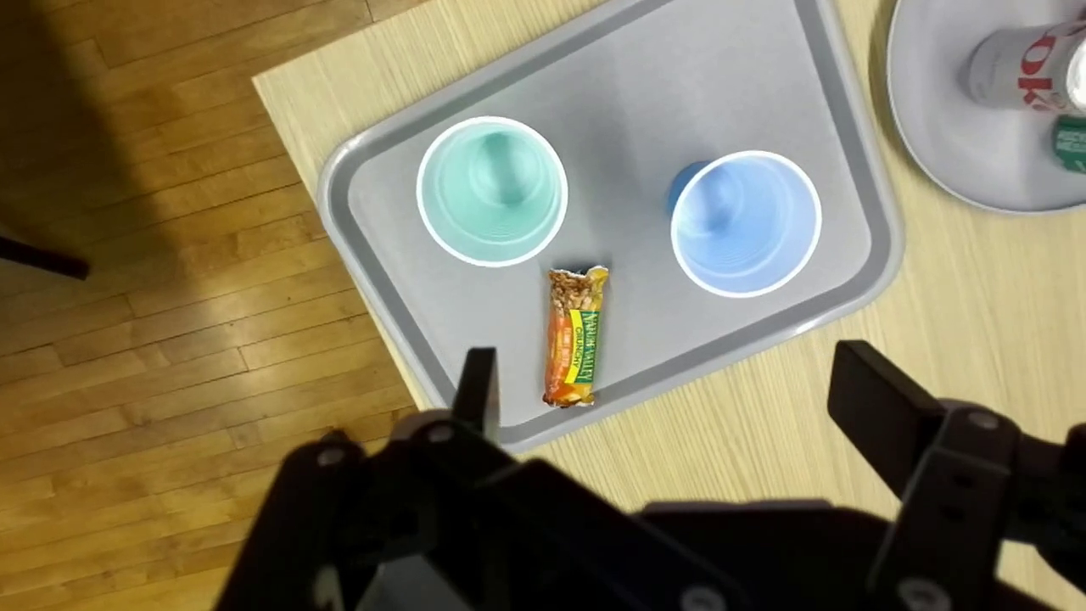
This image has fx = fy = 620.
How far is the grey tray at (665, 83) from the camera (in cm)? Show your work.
True span ~ 41.6 cm
Edges: (372, 311), (863, 99)
Span in the image = sqrt((863 - 372)**2 + (311 - 99)**2) = 535 px
Distance from the camera = focal length * true span / span in the image = 620 * 41.6 / 535 = 48.2 cm
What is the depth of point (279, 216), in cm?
124.6
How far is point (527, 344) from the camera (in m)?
0.542
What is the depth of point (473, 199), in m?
0.481
